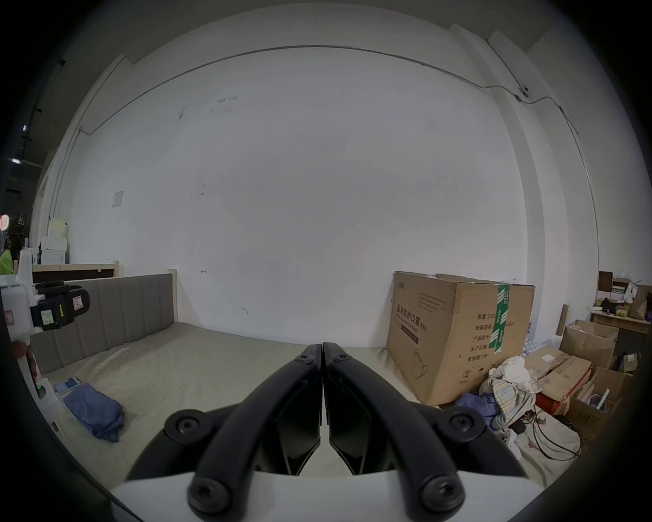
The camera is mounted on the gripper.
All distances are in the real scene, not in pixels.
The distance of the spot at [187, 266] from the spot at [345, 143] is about 138.4 cm.
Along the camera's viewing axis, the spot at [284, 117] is 113.9 cm out.
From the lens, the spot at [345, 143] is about 114.2 cm away.
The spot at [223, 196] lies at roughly 114.3 cm from the camera.
